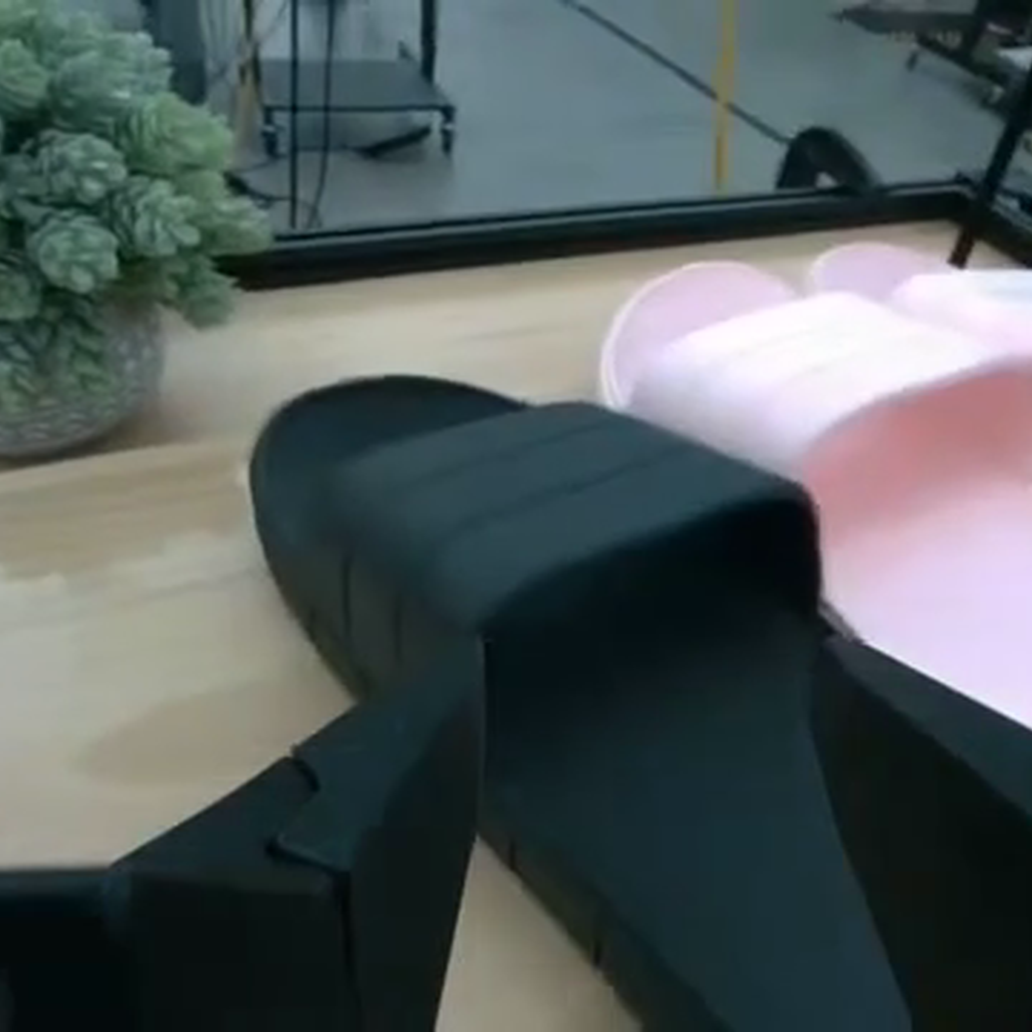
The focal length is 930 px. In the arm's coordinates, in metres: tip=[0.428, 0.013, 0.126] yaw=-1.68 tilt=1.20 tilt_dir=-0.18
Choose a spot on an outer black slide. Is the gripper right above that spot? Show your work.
Outer black slide: at (531, 534)
Where the gripper would land: (566, 927)
Error right in the picture ~ -0.014 m
Error up in the picture ~ 0.053 m
Picture right, in the arm's axes = (cos(yaw), sin(yaw)) = (cos(-1.68), sin(-1.68)) = (-0.109, -0.994)
Picture up, in the arm's axes = (-sin(yaw), cos(yaw)) = (0.994, -0.109)
Move = error right * picture right + error up * picture up = -0.014 * (-0.109, -0.994) + 0.053 * (0.994, -0.109) = (0.054, 0.008) m
Target = tip + move = (0.428, 0.013) + (0.054, 0.008) = (0.482, 0.021) m
Length of the move = sqrt(0.054**2 + 0.008**2) = 0.055 m
Lined up (within 0.02 m)? 0.055 >= 0.02, so no
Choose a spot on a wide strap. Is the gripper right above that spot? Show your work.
Wide strap: at (761, 382)
Where the gripper would land: (566, 927)
Error right in the picture ~ 0.043 m
Error up in the picture ~ 0.130 m
Picture right, in the arm's axes = (cos(yaw), sin(yaw)) = (cos(-1.68), sin(-1.68)) = (-0.109, -0.994)
Picture up, in the arm's axes = (-sin(yaw), cos(yaw)) = (0.994, -0.109)
Move = error right * picture right + error up * picture up = 0.043 * (-0.109, -0.994) + 0.130 * (0.994, -0.109) = (0.125, -0.057) m
Target = tip + move = (0.428, 0.013) + (0.125, -0.057) = (0.553, -0.044) m
Length of the move = sqrt(0.125**2 + (-0.057)**2) = 0.137 m
Lined up (within 0.02 m)? 0.137 >= 0.02, so no
